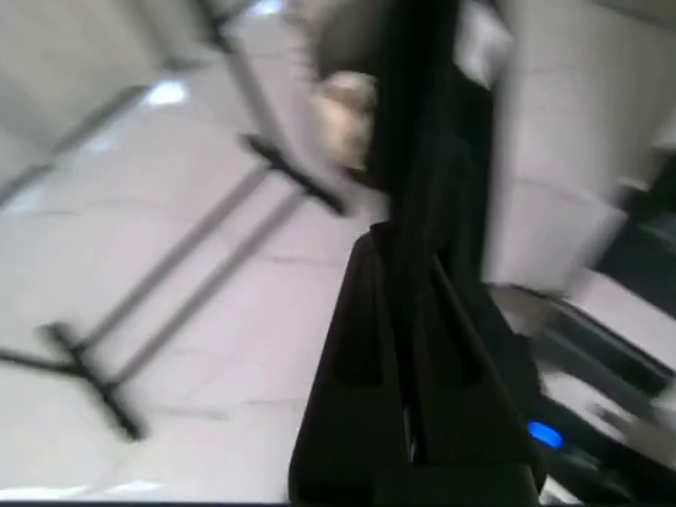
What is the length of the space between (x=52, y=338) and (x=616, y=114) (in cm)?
153.2

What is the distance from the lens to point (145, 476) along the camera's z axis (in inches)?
39.22

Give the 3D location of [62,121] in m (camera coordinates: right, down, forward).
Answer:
(-0.829, -0.397, 1.390)

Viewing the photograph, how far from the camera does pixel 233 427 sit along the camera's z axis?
100.5 cm

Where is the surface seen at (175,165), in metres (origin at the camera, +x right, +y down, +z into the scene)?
(-0.476, -0.258, 1.357)

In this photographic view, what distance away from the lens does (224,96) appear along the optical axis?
4.716 ft

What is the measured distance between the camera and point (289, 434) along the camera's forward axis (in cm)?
97.9

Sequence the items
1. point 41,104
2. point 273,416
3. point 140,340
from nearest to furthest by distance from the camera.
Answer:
point 273,416
point 140,340
point 41,104

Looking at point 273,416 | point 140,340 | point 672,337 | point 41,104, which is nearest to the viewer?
point 672,337

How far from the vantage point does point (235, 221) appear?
123.2cm

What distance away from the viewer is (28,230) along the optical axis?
1.356 metres

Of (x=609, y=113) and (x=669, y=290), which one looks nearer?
(x=669, y=290)

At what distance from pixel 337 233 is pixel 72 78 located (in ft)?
3.010

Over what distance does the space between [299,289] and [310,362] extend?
180 millimetres

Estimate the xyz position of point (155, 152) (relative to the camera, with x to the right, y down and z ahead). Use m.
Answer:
(-0.548, -0.304, 1.392)

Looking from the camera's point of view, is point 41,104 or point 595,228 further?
point 41,104

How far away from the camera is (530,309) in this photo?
74.3cm

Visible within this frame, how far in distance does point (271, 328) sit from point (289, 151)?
1.693ft

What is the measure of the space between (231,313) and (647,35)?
1.335 meters

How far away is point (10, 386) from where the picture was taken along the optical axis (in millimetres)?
1149

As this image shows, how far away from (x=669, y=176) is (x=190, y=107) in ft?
4.274

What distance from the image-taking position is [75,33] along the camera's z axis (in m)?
1.277

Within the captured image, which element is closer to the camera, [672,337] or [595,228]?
[672,337]
